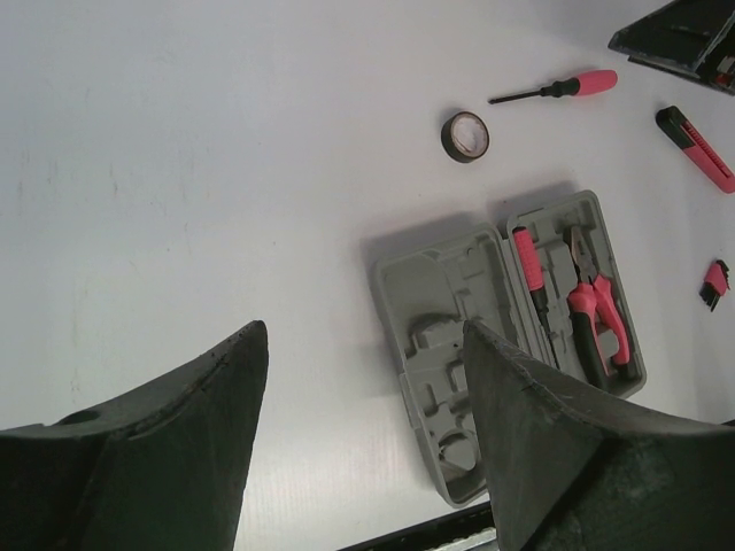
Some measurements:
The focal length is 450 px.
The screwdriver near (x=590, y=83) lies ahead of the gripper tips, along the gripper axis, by 34.9 cm.
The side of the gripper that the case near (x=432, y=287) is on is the right.
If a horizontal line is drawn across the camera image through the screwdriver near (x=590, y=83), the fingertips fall below it.
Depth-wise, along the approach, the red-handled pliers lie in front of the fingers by 16.1 cm.
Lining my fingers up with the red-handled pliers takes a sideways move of 20.5 cm to the right.
